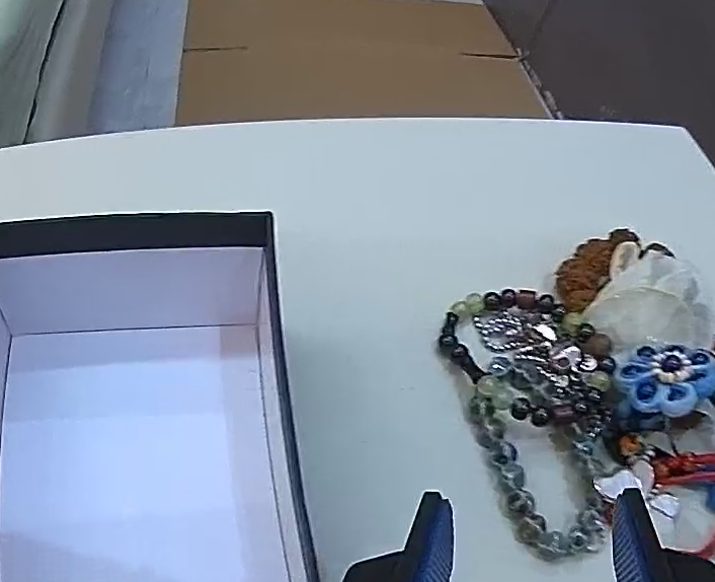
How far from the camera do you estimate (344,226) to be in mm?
274

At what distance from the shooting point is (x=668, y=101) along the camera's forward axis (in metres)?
0.833

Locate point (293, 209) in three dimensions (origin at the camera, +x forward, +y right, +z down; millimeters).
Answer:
(276, -29, -36)

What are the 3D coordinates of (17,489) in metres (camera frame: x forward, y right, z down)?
(0.183, -0.120, 0.061)

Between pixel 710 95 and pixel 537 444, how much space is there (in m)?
0.753

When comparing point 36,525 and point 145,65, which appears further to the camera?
point 145,65

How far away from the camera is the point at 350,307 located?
24.9cm

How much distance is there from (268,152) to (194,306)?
104 mm

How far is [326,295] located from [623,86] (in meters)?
0.884

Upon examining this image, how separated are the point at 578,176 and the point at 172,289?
222 millimetres

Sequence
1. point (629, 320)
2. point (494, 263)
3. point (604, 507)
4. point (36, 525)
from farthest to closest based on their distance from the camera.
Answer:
1. point (494, 263)
2. point (629, 320)
3. point (604, 507)
4. point (36, 525)

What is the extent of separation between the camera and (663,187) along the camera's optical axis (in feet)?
1.082

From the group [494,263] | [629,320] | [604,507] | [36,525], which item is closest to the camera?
[36,525]

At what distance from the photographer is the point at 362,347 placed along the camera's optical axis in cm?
23.9

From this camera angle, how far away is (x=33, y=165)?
0.267m

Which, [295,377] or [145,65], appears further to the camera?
[145,65]

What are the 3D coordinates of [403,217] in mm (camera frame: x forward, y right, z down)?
(283, 20, -33)

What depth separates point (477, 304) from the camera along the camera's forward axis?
25.3cm

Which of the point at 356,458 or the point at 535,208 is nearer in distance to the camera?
the point at 356,458

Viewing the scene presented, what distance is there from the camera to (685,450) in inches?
8.84

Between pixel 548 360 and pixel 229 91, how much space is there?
92.9 cm

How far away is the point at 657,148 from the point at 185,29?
1.044 meters

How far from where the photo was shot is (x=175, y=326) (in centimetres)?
22.9
